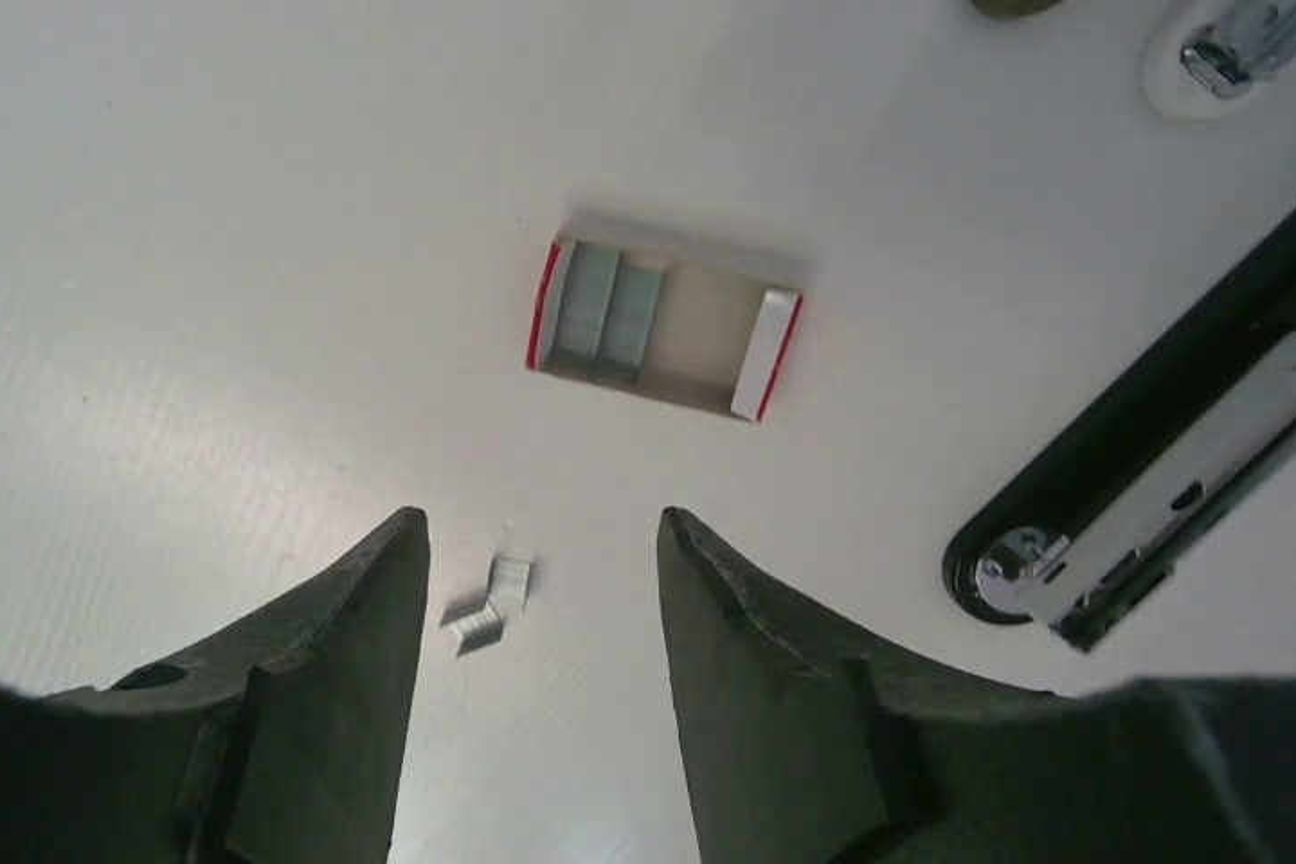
### Is the small box near (x=663, y=328) more than 0.02 meters wide, edge to edge?
Yes.

### Okay, and how long is the small box near (x=663, y=328) in meters?
Approximately 0.069 meters.

### please estimate depth for the small box near (x=663, y=328)
Give it in meters.
The camera is 0.218 meters from the small box near (x=663, y=328).

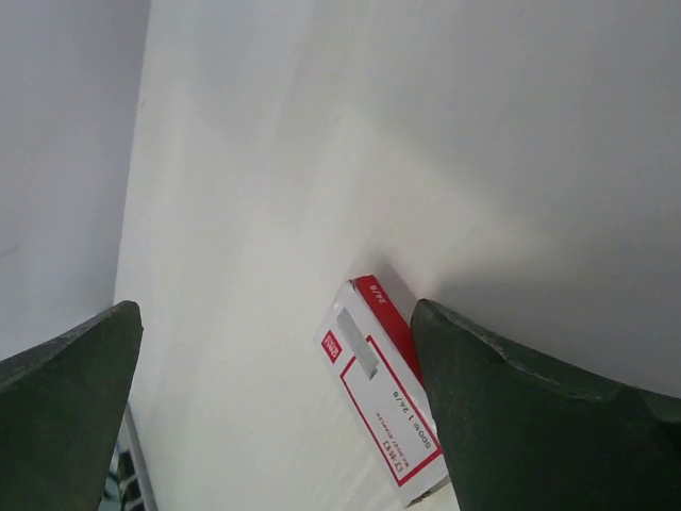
### Okay, and how long is the small white-and-red cardboard box near (x=367, y=350) in meters?
Approximately 0.069 meters.

### please estimate depth for the small white-and-red cardboard box near (x=367, y=350)
Give it in meters.
The camera is 0.157 meters from the small white-and-red cardboard box near (x=367, y=350).

